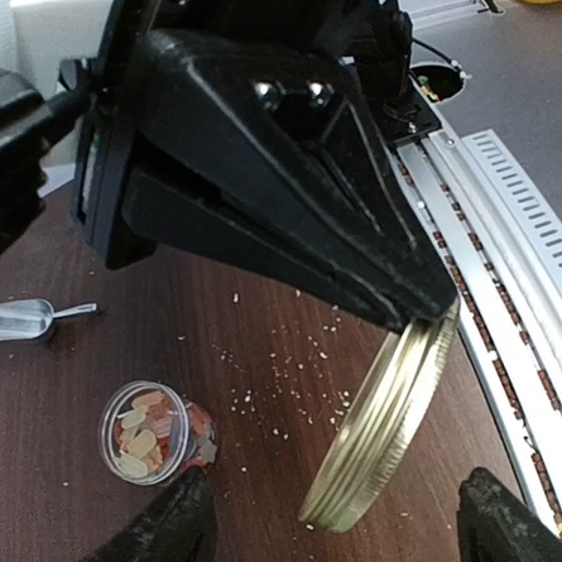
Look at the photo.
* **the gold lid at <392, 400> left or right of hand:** Right
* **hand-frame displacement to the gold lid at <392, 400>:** 0.012 m right, 0.025 m up and 0.006 m forward
